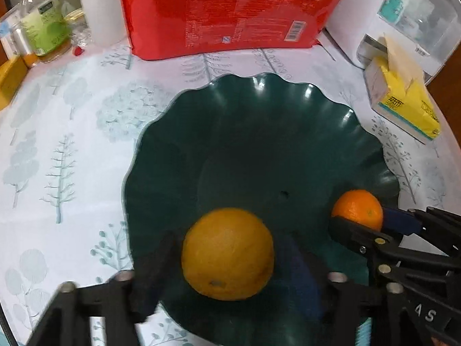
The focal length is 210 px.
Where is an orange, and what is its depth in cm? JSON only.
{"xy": [226, 256], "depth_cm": 9.8}
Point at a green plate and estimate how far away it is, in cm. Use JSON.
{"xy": [262, 144], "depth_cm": 17.9}
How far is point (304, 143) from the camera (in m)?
0.185
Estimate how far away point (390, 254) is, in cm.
8.2
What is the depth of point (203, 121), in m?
0.172
